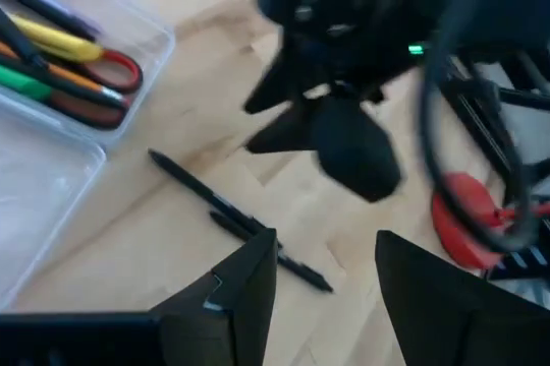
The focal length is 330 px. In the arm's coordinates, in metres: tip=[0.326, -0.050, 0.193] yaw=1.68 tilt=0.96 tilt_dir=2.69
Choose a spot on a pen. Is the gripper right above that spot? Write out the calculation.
Pen: at (235, 218)
Going straight down, the gripper lands at: (147, 297)
Offset right in the picture ≈ 0.072 m
Offset up in the picture ≈ 0.082 m
Picture right, in the arm's axes = (cos(yaw), sin(yaw)) = (cos(1.68), sin(1.68)) = (-0.109, 0.994)
Picture up, in the arm's axes = (-sin(yaw), cos(yaw)) = (-0.994, -0.109)
Move = offset right · picture right + offset up · picture up = 0.072 · (-0.109, 0.994) + 0.082 · (-0.994, -0.109) = (-0.089, 0.063) m
Target = tip + move = (0.326, -0.050) + (-0.089, 0.063) = (0.237, 0.013) m
Distance to move = √((-0.089)² + 0.063²) = 0.109 m
Lined up (within 0.02 m)? 0.109 ≥ 0.02, so no
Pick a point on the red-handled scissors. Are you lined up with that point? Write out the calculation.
Red-handled scissors: at (111, 70)
Going straight down, the gripper lands at: (147, 297)
Offset right in the picture ≈ -0.070 m
Offset up in the picture ≈ 0.189 m
Picture right, in the arm's axes = (cos(yaw), sin(yaw)) = (cos(1.68), sin(1.68)) = (-0.109, 0.994)
Picture up, in the arm's axes = (-sin(yaw), cos(yaw)) = (-0.994, -0.109)
Move = offset right · picture right + offset up · picture up = -0.070 · (-0.109, 0.994) + 0.189 · (-0.994, -0.109) = (-0.180, -0.090) m
Target = tip + move = (0.326, -0.050) + (-0.180, -0.090) = (0.146, -0.140) m
Distance to move = √((-0.180)² + (-0.090)²) = 0.201 m
Lined up (within 0.02 m)? 0.201 ≥ 0.02, so no
